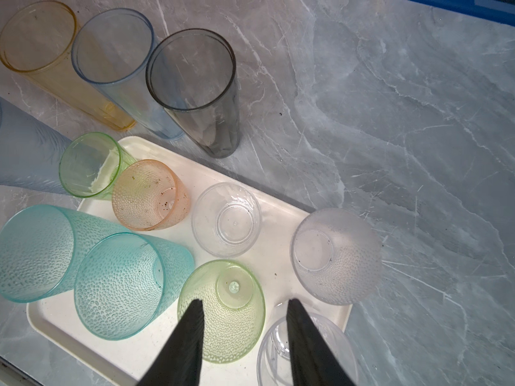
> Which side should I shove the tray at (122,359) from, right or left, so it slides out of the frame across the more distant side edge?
Left.
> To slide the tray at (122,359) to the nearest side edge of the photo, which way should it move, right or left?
Left.
